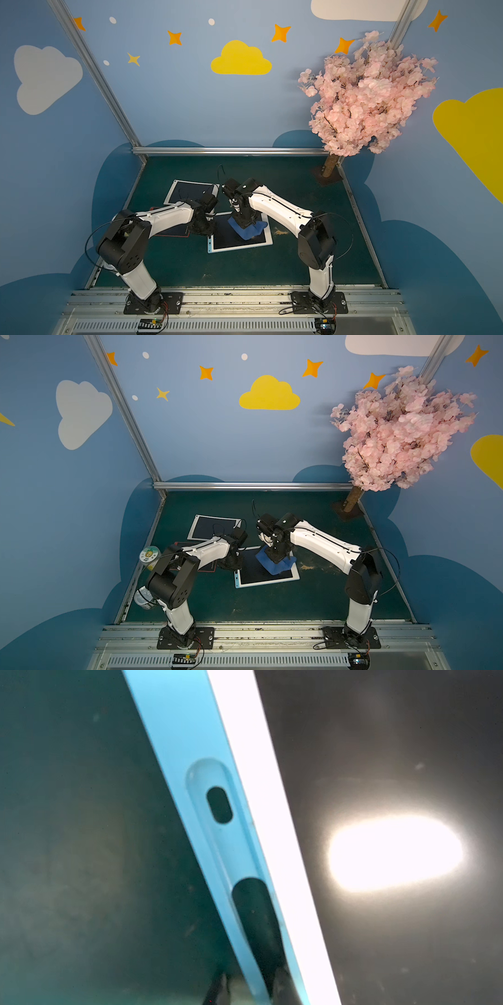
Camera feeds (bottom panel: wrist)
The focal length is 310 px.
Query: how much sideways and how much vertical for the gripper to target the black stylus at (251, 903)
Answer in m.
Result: Left by 0.000 m / up by 0.026 m
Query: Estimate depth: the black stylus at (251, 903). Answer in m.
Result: Around 0.083 m
